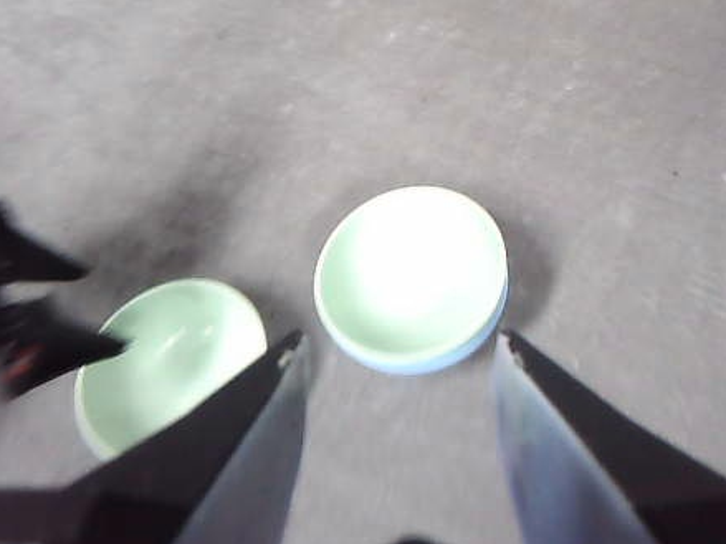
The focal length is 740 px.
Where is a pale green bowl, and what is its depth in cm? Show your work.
Location: (194, 331)
Opposite edges: (77, 420), (239, 293)
Size in pixels = sqrt((239 - 77)^2 + (420 - 293)^2) = 206 px
Physical size: about 14.3 cm
Depth = focal length * physical size / size in pixels = 740 * 14.3 / 206 = 51.4 cm
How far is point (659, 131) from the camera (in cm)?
61.2
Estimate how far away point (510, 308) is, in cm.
55.4
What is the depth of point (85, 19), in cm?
79.3
